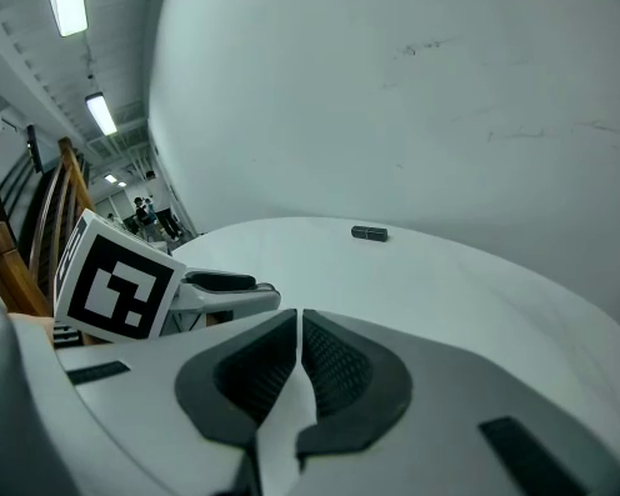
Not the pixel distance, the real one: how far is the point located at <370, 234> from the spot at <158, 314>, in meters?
0.355
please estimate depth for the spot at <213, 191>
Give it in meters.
1.151
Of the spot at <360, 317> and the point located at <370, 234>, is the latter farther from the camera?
Yes.
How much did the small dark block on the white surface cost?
Can't tell from the photo.
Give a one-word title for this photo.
Gripper
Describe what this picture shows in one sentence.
A wide-angle view past dark gripper fingers shows a white surface with a small dark block on it, a cube with a black-and-white marker on the left, and a room with ceiling lights beyond.
